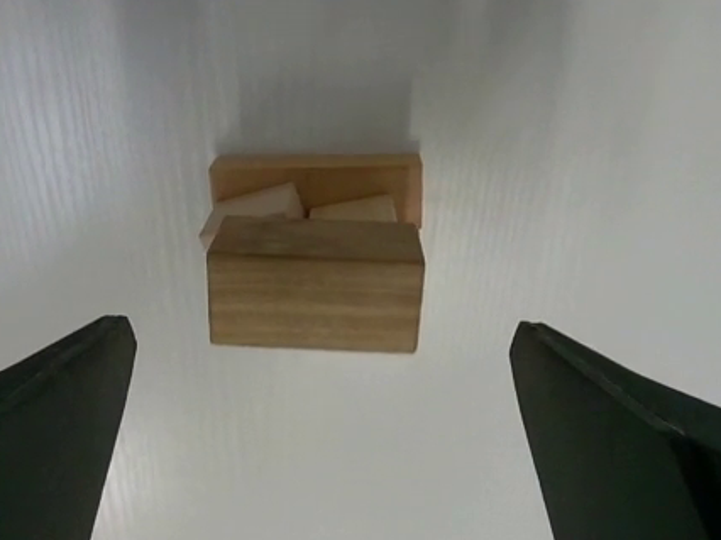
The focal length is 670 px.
If this photo were rotated 180 degrees, which would then sit nearer the top edge, the tan block near (280, 200) or the brown cuboid block near (291, 285)?
the brown cuboid block
Measuring distance in pixels from the image's bottom edge, which of the tan block near (280, 200) or the brown cuboid block near (291, 285) is closer?
the brown cuboid block
